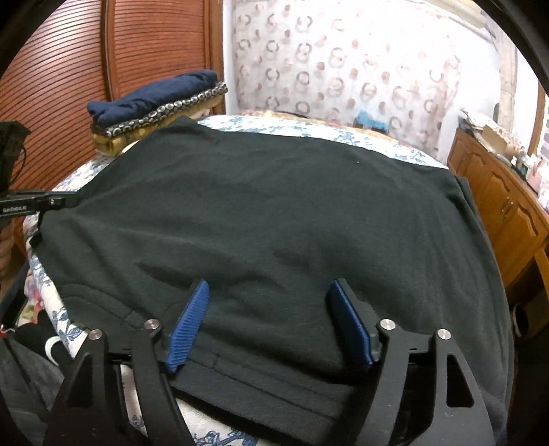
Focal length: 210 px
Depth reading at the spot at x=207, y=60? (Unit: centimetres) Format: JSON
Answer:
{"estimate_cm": 100.8}
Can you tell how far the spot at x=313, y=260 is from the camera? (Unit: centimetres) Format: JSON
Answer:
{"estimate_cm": 12.0}
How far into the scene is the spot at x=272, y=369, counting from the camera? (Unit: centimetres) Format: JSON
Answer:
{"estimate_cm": 7.7}
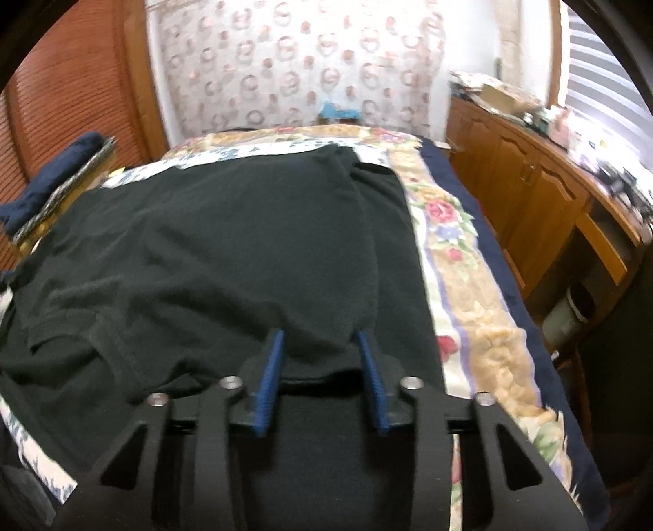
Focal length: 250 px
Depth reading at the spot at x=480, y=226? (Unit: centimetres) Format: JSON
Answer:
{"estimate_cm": 63.0}
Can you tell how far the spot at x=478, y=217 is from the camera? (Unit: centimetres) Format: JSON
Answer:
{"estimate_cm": 66.1}
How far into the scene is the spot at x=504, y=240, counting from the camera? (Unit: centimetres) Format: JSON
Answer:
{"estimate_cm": 109.6}
